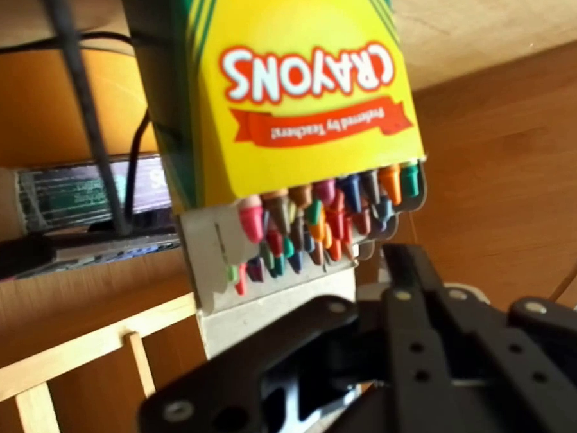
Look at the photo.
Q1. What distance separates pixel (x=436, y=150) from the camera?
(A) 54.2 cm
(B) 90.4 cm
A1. A

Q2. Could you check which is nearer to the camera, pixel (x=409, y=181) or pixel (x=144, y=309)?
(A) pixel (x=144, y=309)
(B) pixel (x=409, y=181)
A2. B

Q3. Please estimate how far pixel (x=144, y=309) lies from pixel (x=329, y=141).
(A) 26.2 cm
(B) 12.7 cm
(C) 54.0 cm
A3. A

